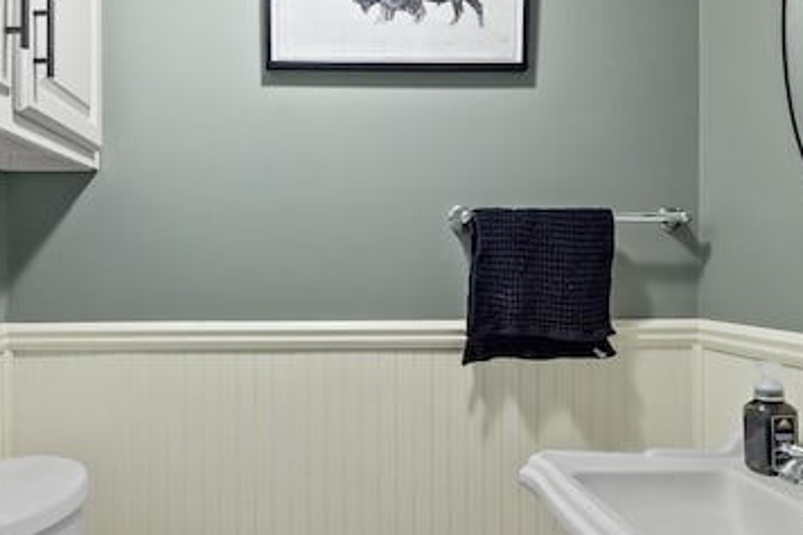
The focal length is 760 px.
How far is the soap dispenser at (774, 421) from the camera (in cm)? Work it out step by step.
Opposite edges: (770, 368), (770, 476)
True size ≈ 18.0 cm
Size in pixels = 476 - 368 = 108 px
Depth = focal length * true size / size in pixels = 760 * 18.0 / 108 = 126.7 cm
